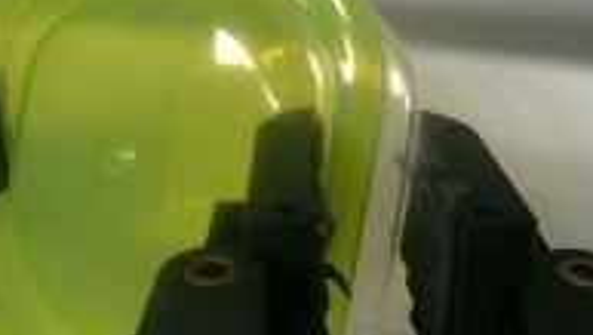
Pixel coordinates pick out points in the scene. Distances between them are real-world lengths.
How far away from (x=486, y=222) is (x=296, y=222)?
0.84 inches

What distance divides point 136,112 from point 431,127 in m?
0.066

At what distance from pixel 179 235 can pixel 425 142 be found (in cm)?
6.2

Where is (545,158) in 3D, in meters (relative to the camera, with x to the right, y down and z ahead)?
(0.061, -0.002, 0.165)

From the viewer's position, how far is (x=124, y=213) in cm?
14.0

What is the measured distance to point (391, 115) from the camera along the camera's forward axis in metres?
0.107

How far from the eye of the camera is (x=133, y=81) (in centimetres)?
13.9

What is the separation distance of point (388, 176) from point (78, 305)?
7.6 cm

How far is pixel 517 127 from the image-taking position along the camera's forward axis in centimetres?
17.2

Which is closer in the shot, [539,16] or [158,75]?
[158,75]

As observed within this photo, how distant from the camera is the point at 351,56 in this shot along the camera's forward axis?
0.359 ft

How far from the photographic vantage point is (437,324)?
0.268ft

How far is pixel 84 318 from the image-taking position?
0.467 ft

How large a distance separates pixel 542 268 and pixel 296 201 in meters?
0.029

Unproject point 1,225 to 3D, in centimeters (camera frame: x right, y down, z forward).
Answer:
(-6.1, 1.2, 13.8)

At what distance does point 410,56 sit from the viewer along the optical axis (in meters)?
0.196

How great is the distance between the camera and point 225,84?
0.131 m

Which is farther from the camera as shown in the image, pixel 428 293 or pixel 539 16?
pixel 539 16

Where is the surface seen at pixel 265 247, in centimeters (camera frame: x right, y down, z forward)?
(-0.4, 0.9, 7.8)

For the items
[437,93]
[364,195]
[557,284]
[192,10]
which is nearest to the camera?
[557,284]

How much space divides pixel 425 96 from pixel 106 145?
91 mm

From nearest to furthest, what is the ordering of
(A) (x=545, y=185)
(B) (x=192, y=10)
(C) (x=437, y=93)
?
(B) (x=192, y=10), (A) (x=545, y=185), (C) (x=437, y=93)

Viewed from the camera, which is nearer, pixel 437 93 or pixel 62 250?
pixel 62 250
